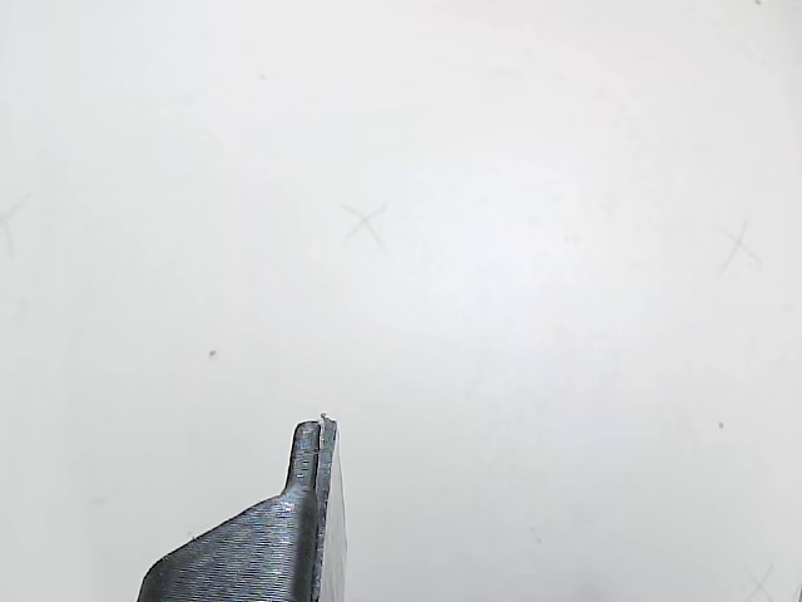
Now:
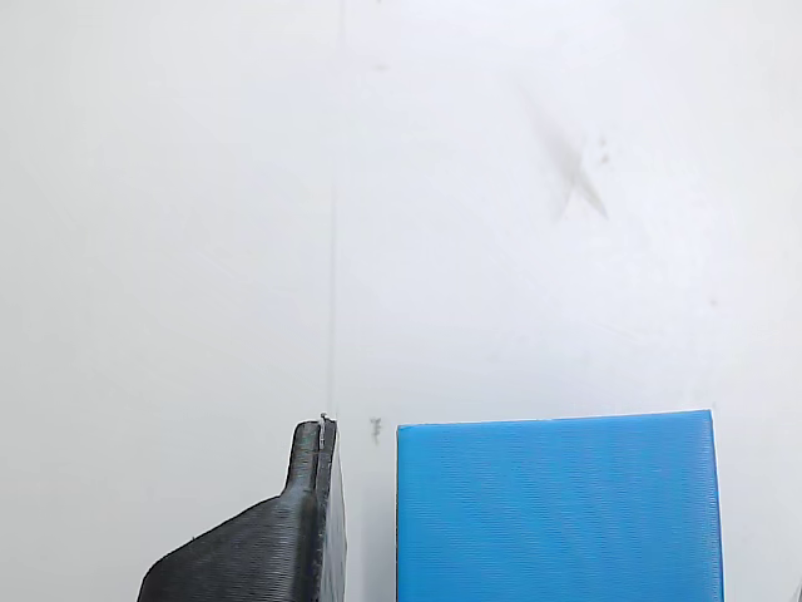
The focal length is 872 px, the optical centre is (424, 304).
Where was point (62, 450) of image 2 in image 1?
out of view
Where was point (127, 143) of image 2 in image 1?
out of view
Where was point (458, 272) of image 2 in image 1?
out of view
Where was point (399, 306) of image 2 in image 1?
out of view
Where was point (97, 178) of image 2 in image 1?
out of view
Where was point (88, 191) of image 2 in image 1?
out of view
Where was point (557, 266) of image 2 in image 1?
out of view
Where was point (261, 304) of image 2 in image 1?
out of view
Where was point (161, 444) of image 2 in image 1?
out of view
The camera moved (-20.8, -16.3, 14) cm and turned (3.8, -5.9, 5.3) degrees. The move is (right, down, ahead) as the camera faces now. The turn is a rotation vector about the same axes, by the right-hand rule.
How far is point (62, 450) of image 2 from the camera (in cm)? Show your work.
In image 1: out of view, so can't triangulate
Depth by eye ≈ 19.2 cm
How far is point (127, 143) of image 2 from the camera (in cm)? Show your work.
In image 1: out of view, so can't triangulate
Depth by eye ≈ 22.3 cm
